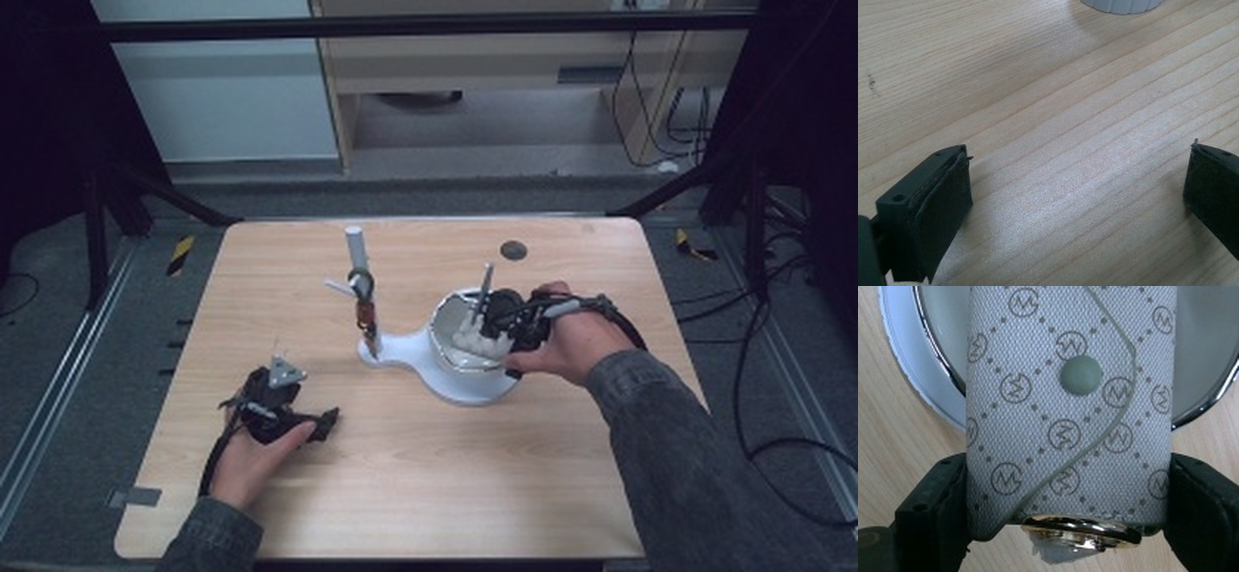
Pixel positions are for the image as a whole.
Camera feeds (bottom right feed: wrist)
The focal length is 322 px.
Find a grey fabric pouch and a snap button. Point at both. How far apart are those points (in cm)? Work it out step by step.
Grey fabric pouch: at (1068, 410), depth ≈ 8.2 cm
Snap button: at (1080, 375), depth ≈ 8.0 cm
Gap in the image plane ≈ 0.9 cm
Depth gap = 8.2 − 8.0 = 0.2 cm
Total distance = √(gap in the image plane² + depth gap²) = √(0.9² + 0.2²) = 0.9 cm
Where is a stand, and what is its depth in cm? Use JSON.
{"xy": [920, 372], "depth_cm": 16.9}
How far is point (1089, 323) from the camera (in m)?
0.081
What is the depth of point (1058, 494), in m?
0.084
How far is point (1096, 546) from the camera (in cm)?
8.4
